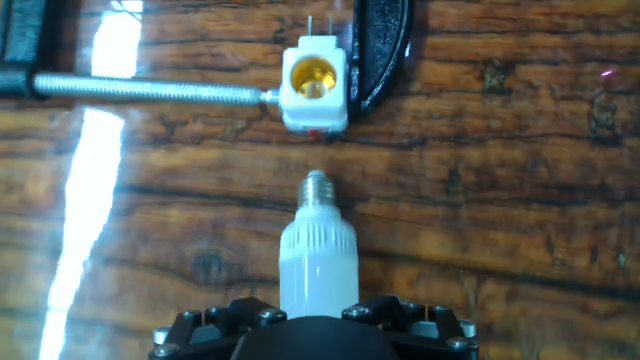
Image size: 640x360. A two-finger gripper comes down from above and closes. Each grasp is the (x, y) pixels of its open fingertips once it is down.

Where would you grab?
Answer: [[280, 149], [351, 41]]

